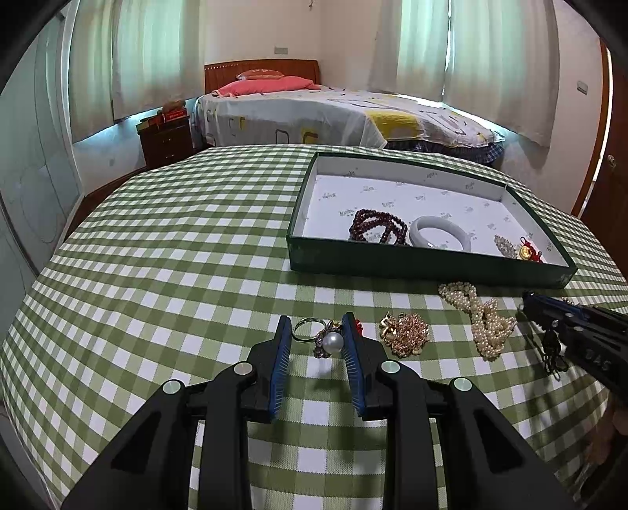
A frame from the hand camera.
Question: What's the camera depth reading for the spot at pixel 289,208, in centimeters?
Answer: 27.1 centimetres.

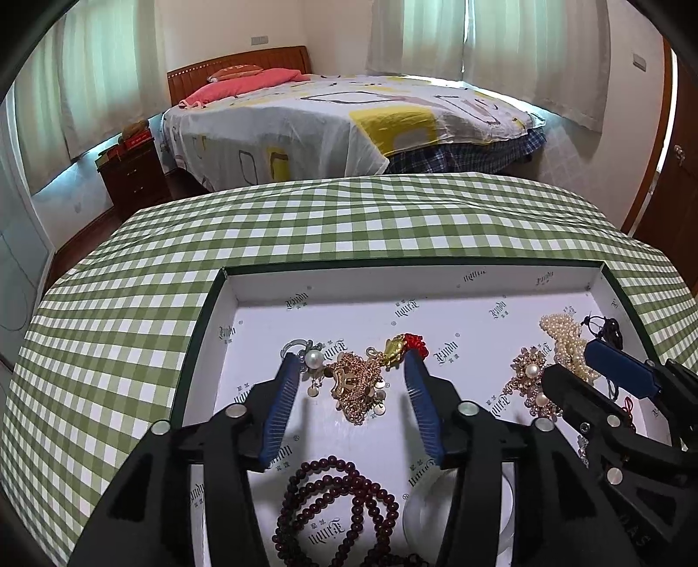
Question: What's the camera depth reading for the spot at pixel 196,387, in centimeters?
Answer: 12.3 centimetres.

